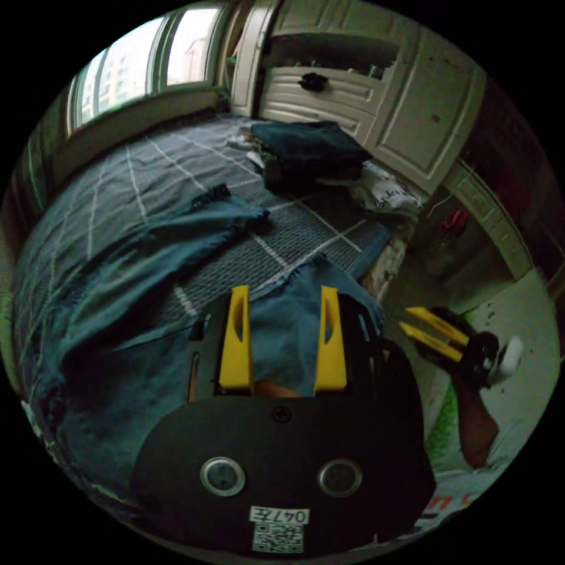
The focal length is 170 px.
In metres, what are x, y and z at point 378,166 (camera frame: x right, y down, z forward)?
(0.703, -0.913, 0.937)

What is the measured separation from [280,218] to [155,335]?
0.452 m

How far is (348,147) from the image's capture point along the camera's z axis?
1.654ft

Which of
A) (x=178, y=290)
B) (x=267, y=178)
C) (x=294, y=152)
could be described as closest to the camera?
(x=178, y=290)

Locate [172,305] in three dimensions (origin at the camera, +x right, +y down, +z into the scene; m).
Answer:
(-0.233, 0.037, 0.298)

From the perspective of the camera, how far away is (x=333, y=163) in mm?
481

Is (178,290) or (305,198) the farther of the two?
(305,198)

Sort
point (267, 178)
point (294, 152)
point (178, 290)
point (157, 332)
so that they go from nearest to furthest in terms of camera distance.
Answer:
point (157, 332) → point (178, 290) → point (294, 152) → point (267, 178)

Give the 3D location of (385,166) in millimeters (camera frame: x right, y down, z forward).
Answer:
(750, -905, 909)

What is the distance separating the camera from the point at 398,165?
84.0 centimetres

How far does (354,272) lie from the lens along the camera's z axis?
1.433 feet

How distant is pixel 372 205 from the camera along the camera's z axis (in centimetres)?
56.6

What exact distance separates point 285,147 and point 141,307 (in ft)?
1.973

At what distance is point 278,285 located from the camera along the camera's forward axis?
0.361 metres

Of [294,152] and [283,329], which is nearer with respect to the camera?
[283,329]

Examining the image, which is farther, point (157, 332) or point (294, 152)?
point (294, 152)

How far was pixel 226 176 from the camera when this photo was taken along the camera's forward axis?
57.8cm

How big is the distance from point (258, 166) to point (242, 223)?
41.8 cm

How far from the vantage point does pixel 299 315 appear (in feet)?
1.110

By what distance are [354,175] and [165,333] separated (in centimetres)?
82.5

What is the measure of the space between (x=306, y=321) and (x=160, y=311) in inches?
12.03

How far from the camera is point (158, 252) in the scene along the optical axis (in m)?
0.338

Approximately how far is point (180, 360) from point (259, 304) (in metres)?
0.188
